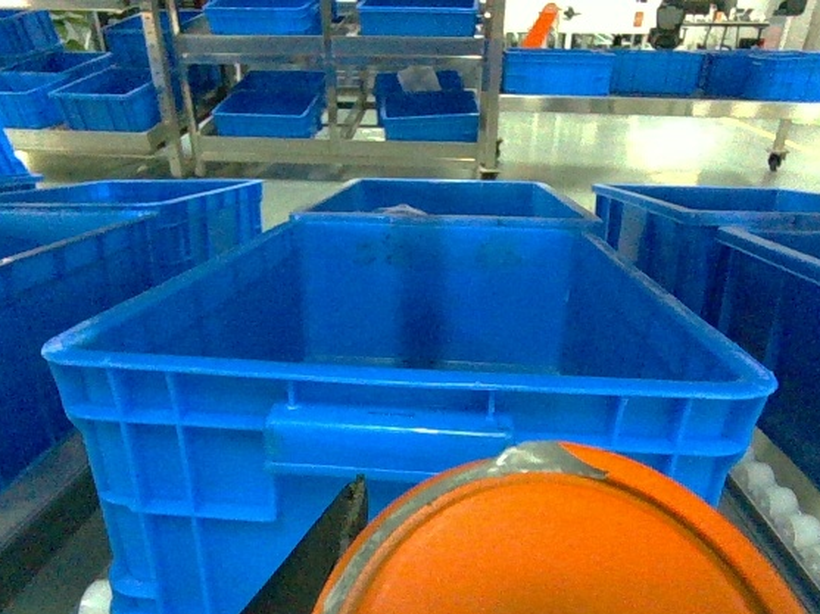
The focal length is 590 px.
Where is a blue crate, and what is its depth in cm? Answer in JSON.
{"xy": [231, 396], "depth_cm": 25.4}
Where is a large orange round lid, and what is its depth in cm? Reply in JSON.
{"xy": [414, 611], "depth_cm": 7.6}
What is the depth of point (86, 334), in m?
0.28
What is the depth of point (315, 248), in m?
0.64
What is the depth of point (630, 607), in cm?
8.8
